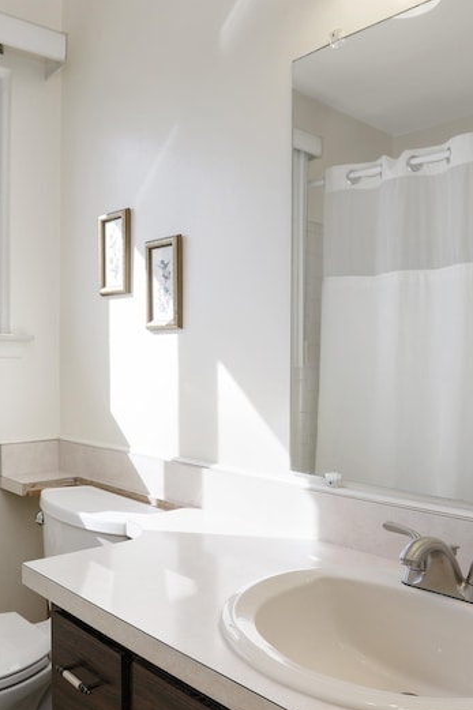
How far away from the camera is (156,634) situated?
3.04 ft

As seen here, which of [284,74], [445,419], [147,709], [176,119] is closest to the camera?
[147,709]

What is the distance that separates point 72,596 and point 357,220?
0.90 meters

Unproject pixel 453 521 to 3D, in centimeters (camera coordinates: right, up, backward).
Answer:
(38, -30, -122)

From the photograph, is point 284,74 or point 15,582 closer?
point 284,74

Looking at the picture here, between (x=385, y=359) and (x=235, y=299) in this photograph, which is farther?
(x=235, y=299)

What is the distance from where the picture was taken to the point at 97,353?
217 cm

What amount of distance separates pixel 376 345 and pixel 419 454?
0.23 metres

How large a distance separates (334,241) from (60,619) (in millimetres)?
921

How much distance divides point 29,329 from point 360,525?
1.42 meters

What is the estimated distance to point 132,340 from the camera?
6.60ft

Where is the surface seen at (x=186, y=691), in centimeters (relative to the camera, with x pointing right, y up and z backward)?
(-7, -45, -90)

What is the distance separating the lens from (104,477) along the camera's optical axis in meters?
2.11

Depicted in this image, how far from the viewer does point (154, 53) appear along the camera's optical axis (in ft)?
6.30

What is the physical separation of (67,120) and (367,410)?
5.24ft

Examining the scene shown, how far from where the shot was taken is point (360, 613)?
44.6 inches

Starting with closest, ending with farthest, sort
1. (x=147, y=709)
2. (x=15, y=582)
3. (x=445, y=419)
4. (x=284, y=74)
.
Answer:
1. (x=147, y=709)
2. (x=445, y=419)
3. (x=284, y=74)
4. (x=15, y=582)

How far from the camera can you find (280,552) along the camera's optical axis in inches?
51.7

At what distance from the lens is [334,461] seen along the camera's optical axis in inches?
56.4

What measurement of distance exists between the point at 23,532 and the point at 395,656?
5.08 ft

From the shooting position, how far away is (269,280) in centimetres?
158

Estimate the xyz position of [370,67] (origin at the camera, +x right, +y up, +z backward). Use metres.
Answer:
(0.27, 0.58, -1.37)

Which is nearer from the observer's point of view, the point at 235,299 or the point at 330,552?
the point at 330,552
